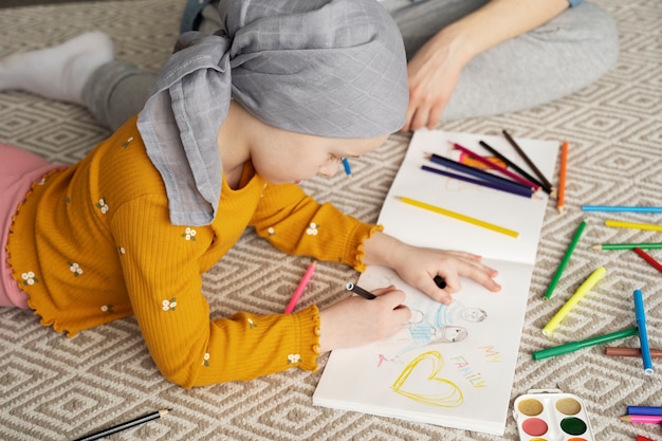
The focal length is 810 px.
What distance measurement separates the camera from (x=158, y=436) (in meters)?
0.94

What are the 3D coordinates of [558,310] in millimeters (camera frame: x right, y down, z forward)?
(300, 118, 1066)

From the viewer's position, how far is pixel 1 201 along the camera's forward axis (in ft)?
3.65

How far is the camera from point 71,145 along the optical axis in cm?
148

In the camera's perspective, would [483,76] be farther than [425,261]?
Yes

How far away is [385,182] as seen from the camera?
4.39ft

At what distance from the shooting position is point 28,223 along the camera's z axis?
3.57 ft

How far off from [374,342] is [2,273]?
50 centimetres

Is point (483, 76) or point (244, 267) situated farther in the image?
point (483, 76)

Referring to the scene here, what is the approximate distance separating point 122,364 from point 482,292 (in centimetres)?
48

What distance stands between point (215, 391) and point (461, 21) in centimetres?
78

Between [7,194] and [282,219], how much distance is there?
38 cm

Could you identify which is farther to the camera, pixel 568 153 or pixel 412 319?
pixel 568 153

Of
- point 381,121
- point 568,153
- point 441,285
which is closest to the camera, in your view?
point 381,121

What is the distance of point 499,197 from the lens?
1259mm

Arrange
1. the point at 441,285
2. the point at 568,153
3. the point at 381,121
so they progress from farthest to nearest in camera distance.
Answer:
the point at 568,153
the point at 441,285
the point at 381,121

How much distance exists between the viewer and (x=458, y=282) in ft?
3.54

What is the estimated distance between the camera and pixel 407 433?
92cm

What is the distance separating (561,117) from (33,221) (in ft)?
3.03

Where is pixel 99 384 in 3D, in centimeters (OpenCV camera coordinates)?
(-29, 20, 101)

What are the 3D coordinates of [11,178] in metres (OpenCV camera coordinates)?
(-0.45, -0.06, 1.15)

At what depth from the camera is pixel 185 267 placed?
3.11 feet

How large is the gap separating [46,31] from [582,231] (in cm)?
129
